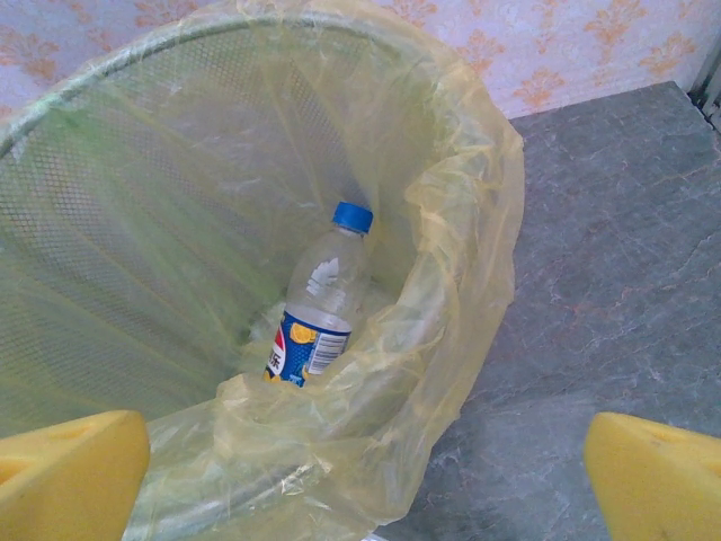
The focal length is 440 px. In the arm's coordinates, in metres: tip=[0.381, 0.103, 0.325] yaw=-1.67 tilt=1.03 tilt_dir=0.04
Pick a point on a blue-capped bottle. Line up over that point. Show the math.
Blue-capped bottle: pixel (329, 281)
Going straight down, the gripper lands at: (393, 455)
Error right in the image ~ -0.072 m
Error up in the image ~ 0.151 m
Image right, in the arm's axes = (cos(yaw), sin(yaw)) = (cos(-1.67), sin(-1.67)) = (-0.099, -0.995)
Image up, in the arm's axes = (-sin(yaw), cos(yaw)) = (0.995, -0.099)
Move = error right * image right + error up * image up = -0.072 * (-0.099, -0.995) + 0.151 * (0.995, -0.099) = (0.157, 0.057) m
Goal = tip + move = (0.381, 0.103) + (0.157, 0.057) = (0.538, 0.160) m
Length of the move = sqrt(0.157**2 + 0.057**2) = 0.167 m
Lined up before moving (within 0.02 m)? 0.167 >= 0.02, so no
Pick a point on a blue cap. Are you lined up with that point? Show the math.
Blue cap: pixel (352, 216)
Going straight down, the gripper lands at: (393, 455)
Error right in the image ~ -0.049 m
Error up in the image ~ 0.192 m
Image right, in the arm's axes = (cos(yaw), sin(yaw)) = (cos(-1.67), sin(-1.67)) = (-0.099, -0.995)
Image up, in the arm's axes = (-sin(yaw), cos(yaw)) = (0.995, -0.099)
Move = error right * image right + error up * image up = -0.049 * (-0.099, -0.995) + 0.192 * (0.995, -0.099) = (0.196, 0.030) m
Goal = tip + move = (0.381, 0.103) + (0.196, 0.030) = (0.577, 0.133) m
Length of the move = sqrt(0.196**2 + 0.030**2) = 0.198 m
Lined up (within 0.02 m)? 0.198 >= 0.02, so no
